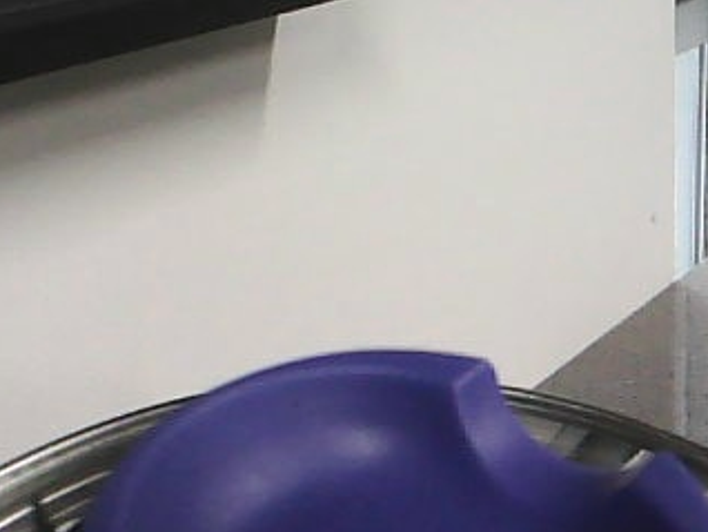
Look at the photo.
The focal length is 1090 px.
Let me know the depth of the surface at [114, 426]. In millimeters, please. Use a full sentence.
The distance between the lens and the surface at [114, 426] is 191 mm.
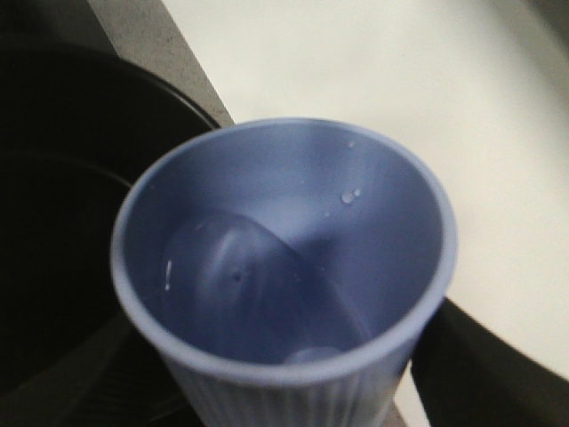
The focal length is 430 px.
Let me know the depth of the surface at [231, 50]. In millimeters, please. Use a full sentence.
The distance between the lens and the surface at [231, 50] is 460 mm.
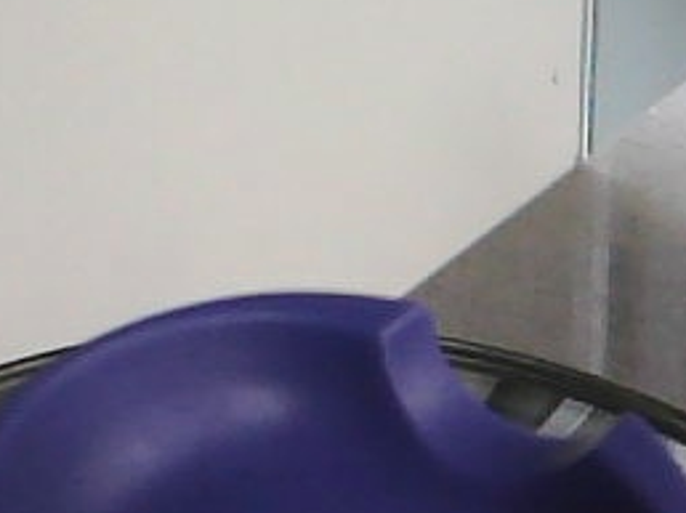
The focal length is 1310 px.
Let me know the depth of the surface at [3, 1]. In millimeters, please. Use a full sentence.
The distance between the lens and the surface at [3, 1] is 408 mm.
